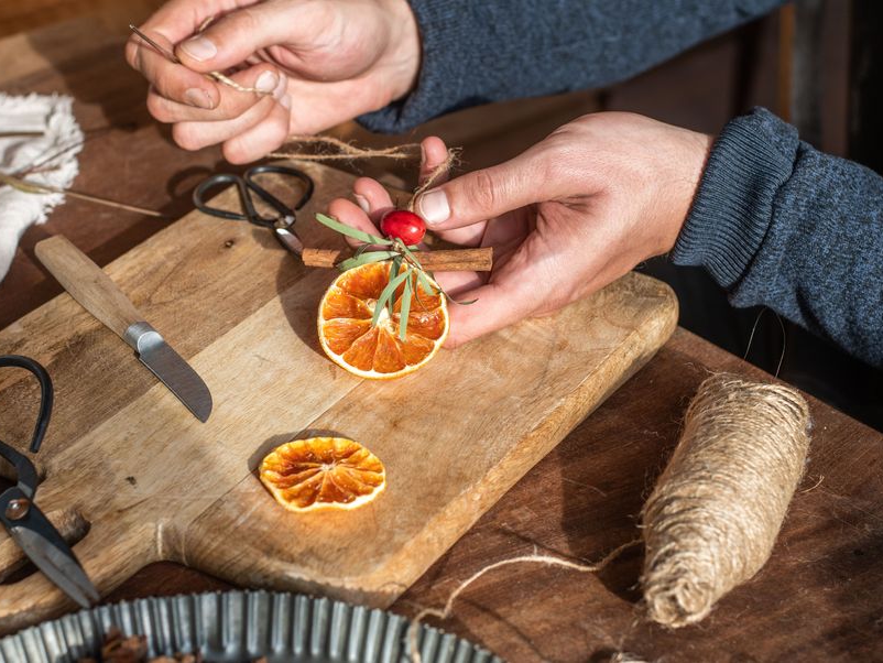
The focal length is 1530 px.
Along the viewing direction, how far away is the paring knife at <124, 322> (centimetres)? From the viewpoint of this photo, the paring knife at <124, 322> is 91.3 centimetres away.
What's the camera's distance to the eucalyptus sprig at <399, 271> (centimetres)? From the lens, the eucalyptus sprig at <399, 271> is about 90.0 centimetres away.
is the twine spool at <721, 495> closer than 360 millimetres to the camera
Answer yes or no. No
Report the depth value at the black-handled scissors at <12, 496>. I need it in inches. The z-distance from the camera to the black-handled scissors at <12, 496> is 31.8 inches.
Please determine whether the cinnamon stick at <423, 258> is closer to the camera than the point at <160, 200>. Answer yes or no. Yes
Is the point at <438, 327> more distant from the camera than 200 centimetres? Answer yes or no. No
